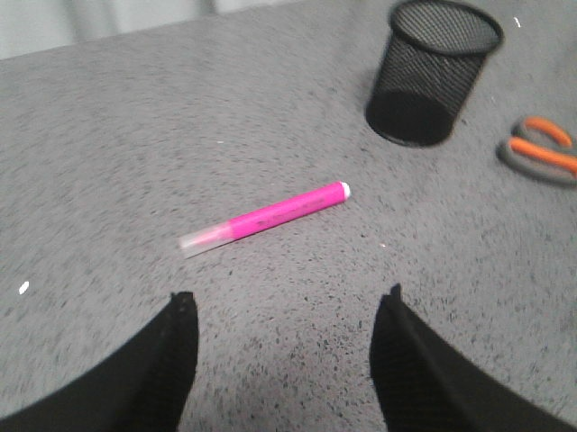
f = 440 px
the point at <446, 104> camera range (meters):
0.353
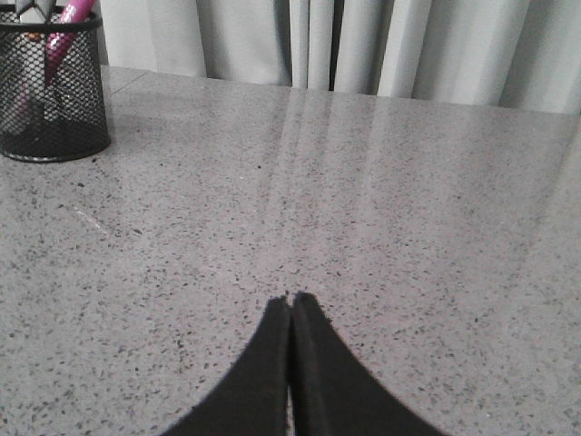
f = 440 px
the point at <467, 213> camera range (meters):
0.315
